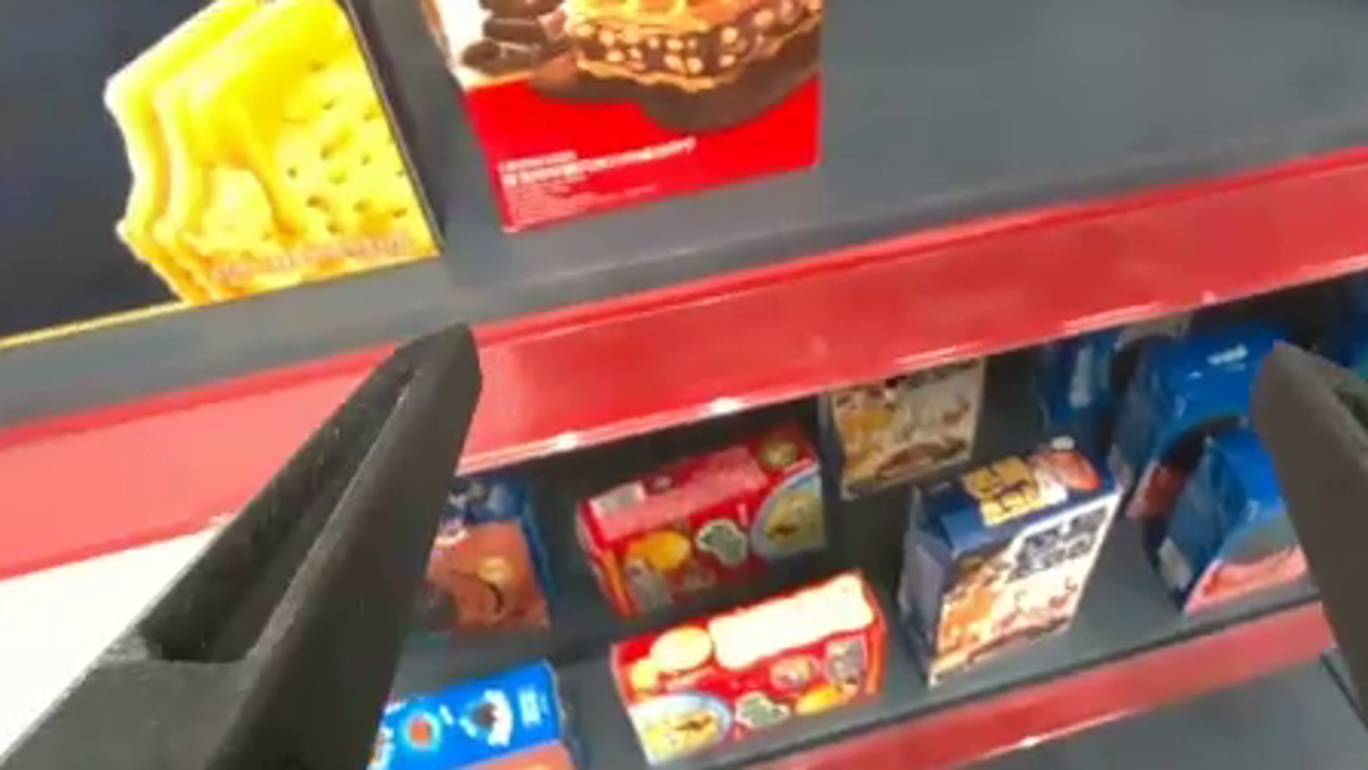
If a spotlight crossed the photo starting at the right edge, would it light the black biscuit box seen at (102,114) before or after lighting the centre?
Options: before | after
after
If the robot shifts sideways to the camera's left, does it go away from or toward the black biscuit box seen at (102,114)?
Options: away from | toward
toward
